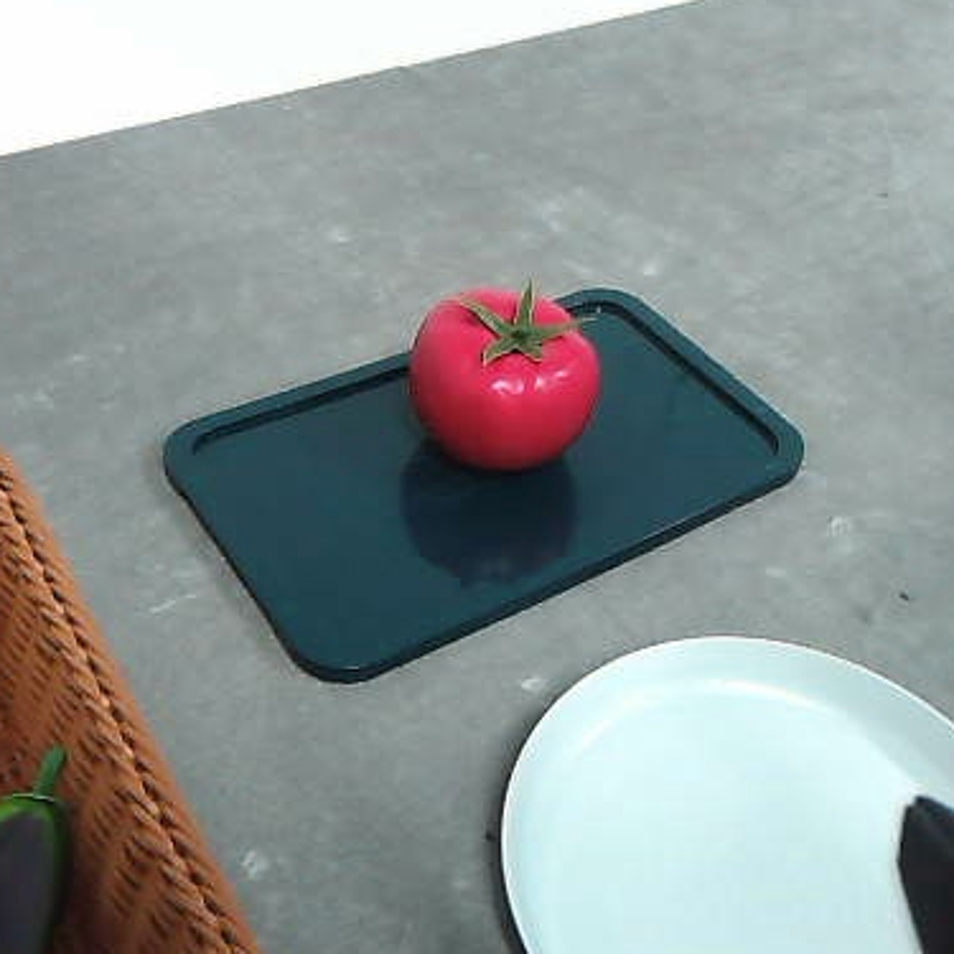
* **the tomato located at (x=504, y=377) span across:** 81mm
